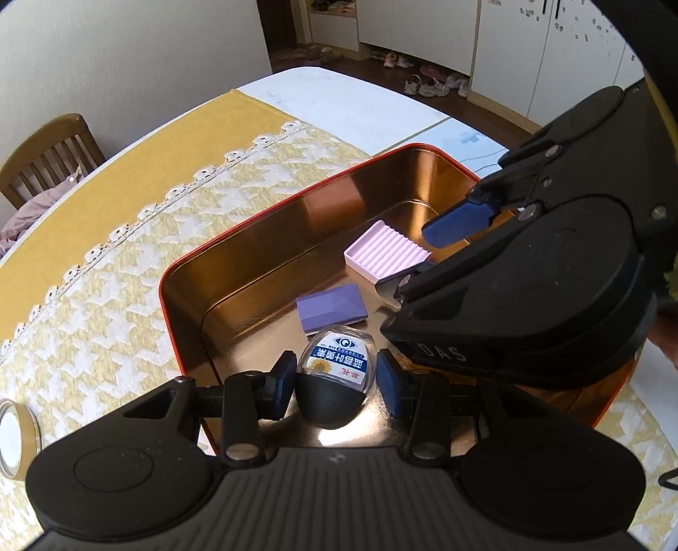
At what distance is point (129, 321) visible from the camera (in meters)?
0.206

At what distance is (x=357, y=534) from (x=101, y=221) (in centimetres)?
36.3

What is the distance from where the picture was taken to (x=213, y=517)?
4.0 centimetres

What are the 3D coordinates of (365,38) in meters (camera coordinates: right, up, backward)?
(0.223, 1.862, -1.891)

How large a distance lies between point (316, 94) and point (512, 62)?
1.621 meters

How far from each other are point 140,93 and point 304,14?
2.194 m

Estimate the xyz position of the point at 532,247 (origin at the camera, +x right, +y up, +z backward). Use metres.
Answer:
(0.047, 0.008, -0.065)

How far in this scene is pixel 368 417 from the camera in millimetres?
158

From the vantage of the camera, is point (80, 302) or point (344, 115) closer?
point (80, 302)

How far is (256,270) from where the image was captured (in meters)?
0.193

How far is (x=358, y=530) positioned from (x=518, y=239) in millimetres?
75

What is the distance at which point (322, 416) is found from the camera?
5.51 inches

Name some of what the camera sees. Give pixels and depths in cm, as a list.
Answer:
- tin [186,322]: 15.9 cm
- faceted purple block [331,308]: 17.3 cm

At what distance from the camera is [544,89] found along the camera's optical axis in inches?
46.36

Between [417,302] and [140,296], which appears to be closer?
[417,302]

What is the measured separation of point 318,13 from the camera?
1.983 metres

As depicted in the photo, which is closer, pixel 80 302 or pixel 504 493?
pixel 504 493

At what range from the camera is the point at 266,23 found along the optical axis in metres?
2.019
